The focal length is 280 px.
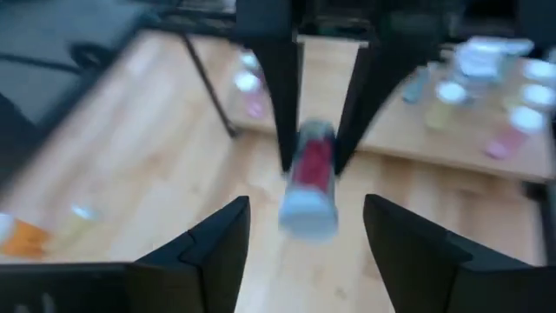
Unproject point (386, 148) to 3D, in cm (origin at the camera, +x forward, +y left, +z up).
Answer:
(34.7, -13.0, 1.4)

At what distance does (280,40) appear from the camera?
0.398ft

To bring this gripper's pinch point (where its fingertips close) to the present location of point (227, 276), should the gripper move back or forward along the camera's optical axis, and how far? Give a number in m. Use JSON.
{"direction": "back", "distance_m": 0.033}

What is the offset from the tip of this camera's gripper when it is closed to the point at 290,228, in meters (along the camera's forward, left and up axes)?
(0.019, 0.006, -0.012)

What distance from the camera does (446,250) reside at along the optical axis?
0.205ft

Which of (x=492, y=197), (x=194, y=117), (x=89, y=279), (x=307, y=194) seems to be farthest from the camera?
(x=194, y=117)

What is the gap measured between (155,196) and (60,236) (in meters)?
0.14

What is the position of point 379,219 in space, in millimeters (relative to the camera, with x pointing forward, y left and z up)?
(92, -32, -20)

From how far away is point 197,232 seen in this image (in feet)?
0.24

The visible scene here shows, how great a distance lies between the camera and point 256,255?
0.34 m

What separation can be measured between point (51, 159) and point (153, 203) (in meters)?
0.21

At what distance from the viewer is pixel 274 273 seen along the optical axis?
12.88 inches

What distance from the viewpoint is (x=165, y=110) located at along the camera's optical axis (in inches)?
19.07

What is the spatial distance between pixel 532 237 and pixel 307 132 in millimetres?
329

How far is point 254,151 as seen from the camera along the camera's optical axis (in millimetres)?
420

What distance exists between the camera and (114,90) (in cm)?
52.8

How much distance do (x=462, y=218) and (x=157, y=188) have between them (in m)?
0.40

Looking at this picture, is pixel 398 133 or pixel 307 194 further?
pixel 398 133

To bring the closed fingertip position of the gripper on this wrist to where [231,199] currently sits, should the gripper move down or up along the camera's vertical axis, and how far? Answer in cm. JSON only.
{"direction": "down", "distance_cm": 3.6}

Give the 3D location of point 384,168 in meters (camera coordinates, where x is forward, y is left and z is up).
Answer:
(0.381, -0.140, -0.012)

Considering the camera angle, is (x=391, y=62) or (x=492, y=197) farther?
(x=492, y=197)

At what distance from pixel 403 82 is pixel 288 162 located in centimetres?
7.0

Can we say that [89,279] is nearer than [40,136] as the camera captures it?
Yes

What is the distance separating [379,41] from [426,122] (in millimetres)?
284

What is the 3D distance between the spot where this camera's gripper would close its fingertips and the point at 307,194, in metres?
0.01

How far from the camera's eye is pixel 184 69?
536mm

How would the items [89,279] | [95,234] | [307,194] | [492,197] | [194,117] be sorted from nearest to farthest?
[89,279]
[307,194]
[492,197]
[95,234]
[194,117]
